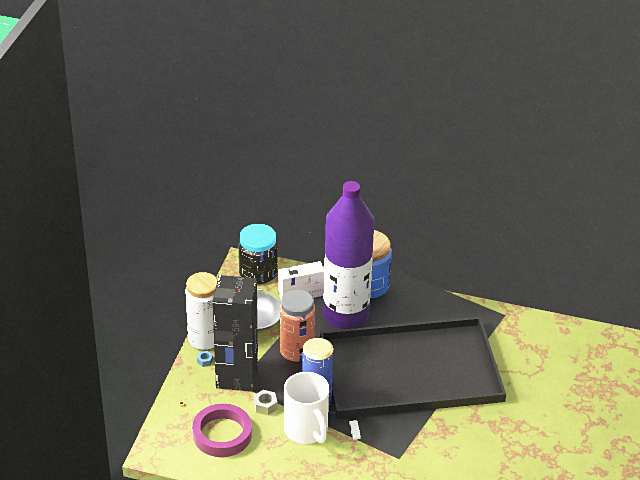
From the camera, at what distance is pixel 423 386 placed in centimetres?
273.7

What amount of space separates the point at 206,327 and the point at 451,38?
8.554 ft

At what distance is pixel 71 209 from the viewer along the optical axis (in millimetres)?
3033

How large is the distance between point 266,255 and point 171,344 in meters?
1.183

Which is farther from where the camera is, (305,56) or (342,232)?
(305,56)

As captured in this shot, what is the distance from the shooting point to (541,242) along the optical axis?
14.265 feet

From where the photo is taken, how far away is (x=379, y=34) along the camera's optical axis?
5.147m

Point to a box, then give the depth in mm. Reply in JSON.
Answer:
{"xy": [235, 332], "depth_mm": 2629}

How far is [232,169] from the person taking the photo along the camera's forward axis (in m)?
4.575

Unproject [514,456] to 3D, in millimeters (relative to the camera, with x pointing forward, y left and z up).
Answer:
(2622, -338, -376)

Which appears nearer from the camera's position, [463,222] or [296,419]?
[296,419]

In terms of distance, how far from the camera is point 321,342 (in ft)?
8.636

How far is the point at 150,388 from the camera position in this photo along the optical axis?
3.887 m

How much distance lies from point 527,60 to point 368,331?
242.5cm

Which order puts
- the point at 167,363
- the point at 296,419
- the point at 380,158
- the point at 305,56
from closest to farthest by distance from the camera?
the point at 296,419 < the point at 167,363 < the point at 380,158 < the point at 305,56

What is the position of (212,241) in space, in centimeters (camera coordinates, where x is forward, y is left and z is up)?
(432.4, 30.8, -0.4)

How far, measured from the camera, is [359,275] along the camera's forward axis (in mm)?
2766

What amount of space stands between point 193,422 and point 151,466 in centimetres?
10.8

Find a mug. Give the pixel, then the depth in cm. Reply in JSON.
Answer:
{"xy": [306, 408], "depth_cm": 257.3}
